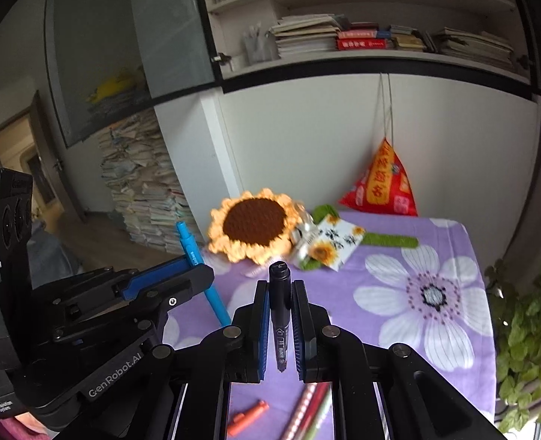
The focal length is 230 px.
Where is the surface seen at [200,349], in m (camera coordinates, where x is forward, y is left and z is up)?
(0.067, 0.024, -0.044)

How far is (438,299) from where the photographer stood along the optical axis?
0.281 metres

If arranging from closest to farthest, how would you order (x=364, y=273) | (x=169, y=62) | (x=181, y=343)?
(x=181, y=343) → (x=364, y=273) → (x=169, y=62)

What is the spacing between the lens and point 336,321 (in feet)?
1.009

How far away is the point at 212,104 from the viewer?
67.4 centimetres

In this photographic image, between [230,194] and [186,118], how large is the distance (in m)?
0.319

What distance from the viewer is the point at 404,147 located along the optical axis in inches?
21.80

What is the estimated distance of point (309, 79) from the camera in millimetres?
550

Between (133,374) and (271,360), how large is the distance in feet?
0.882

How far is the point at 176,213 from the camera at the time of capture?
1.172 m

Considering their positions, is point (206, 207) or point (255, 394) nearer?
point (255, 394)

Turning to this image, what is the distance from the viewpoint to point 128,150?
1046 millimetres

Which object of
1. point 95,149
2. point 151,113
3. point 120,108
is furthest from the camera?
point 95,149

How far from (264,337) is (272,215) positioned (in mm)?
378

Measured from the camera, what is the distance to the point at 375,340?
265mm

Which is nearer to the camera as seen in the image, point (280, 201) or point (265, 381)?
point (265, 381)

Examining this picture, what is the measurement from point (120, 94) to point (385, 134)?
0.701m

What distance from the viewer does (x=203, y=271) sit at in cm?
14.7

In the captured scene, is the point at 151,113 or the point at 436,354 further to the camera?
the point at 151,113

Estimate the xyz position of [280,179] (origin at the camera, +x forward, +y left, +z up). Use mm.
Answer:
(781, -33, 137)

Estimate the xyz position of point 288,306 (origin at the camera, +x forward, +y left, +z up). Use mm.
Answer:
(114, -9, -45)

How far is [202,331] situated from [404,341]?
310mm

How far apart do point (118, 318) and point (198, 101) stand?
28.01 inches
